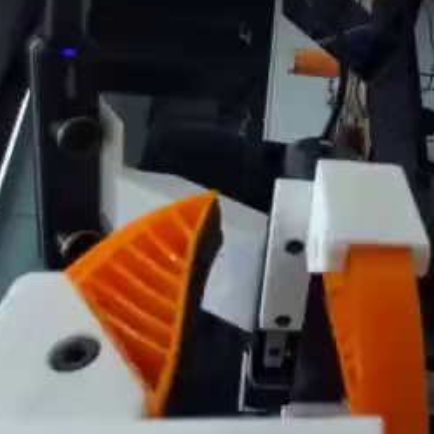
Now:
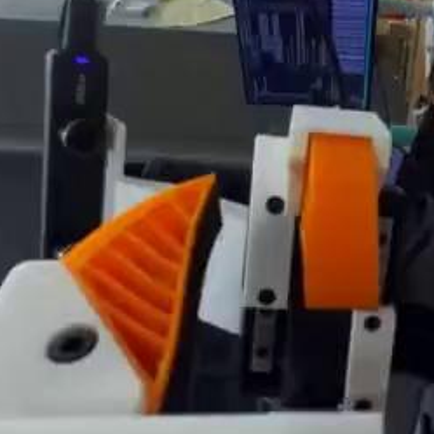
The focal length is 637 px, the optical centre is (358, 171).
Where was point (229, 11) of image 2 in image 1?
out of view
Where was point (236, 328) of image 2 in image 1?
[250, 321]
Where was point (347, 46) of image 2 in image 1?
out of view
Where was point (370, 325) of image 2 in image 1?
hidden
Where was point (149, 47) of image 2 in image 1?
out of view
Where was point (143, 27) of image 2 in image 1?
out of view
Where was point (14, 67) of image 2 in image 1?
out of view
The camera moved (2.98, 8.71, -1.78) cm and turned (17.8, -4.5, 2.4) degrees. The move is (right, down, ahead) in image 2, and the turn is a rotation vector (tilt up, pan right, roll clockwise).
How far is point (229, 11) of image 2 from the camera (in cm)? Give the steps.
Same point in image 1: out of view, so can't triangulate
Depth ~ 205.8 cm
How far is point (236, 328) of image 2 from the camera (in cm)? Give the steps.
Same point in image 1: (250, 321)
Lens distortion: small
With the camera's turn undone = (250, 321) rotated by (-17.8, 4.5, -2.4) degrees = (302, 556)
Disparity in y = 556 - 328 = 228 px
Pixels from centre = 556 - 171 = 385 px
Depth = (focal length * move down - pixels from centre * move ahead) / disparity = (637 * 8.71 - 385 * (-1.78)) / 228 = (5548.27 - (-685.3)) / 228 = 6233.57 / 228 = 27.3 cm
